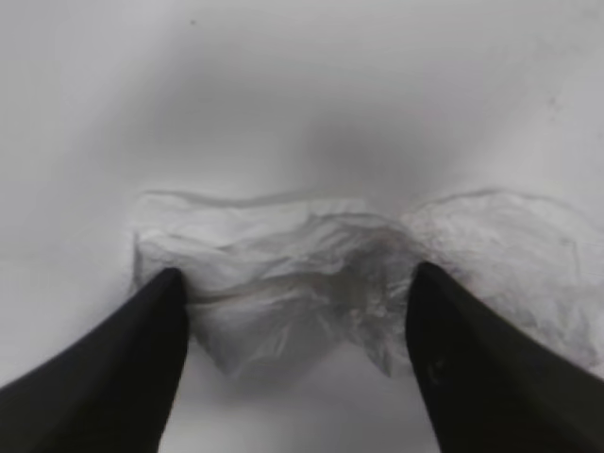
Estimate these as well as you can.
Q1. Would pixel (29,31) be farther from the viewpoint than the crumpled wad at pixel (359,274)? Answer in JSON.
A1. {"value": false}

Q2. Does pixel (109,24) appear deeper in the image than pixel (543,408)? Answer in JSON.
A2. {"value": true}

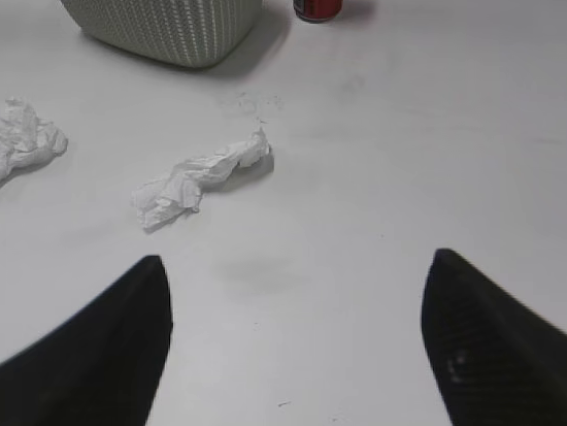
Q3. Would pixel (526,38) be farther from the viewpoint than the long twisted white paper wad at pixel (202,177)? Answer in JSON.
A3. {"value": true}

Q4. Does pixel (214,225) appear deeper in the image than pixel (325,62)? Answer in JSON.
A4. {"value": false}

